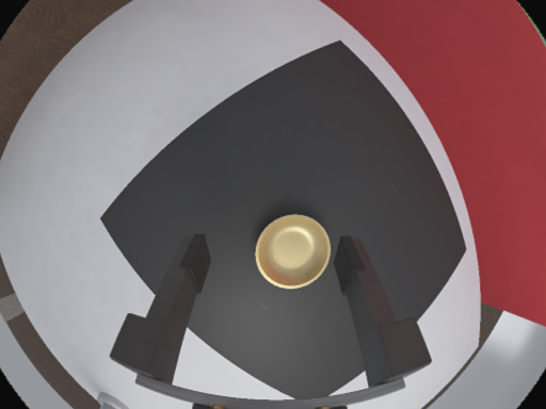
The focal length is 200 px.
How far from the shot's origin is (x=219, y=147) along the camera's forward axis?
20.6 cm

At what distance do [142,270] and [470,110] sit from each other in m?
0.69

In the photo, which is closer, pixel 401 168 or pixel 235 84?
pixel 235 84

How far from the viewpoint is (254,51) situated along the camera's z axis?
0.21m

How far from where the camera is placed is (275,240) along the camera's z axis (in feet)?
0.69

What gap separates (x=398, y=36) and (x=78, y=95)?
676mm

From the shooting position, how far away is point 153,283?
19.7 centimetres

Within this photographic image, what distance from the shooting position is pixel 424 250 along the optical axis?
242mm

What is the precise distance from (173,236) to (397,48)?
61.6cm

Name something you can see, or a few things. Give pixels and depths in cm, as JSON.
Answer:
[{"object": "bowl", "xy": [292, 251], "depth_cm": 21.2}]

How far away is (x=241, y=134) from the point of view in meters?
0.21

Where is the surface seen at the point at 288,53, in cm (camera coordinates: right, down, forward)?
(2.1, -20.5, 21.4)

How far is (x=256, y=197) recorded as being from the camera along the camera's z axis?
0.21 metres

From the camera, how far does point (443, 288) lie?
0.826ft

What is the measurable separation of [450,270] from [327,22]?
49.4cm

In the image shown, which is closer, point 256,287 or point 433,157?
point 256,287

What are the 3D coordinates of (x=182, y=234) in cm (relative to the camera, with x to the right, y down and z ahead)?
(-10.0, 3.4, 20.2)
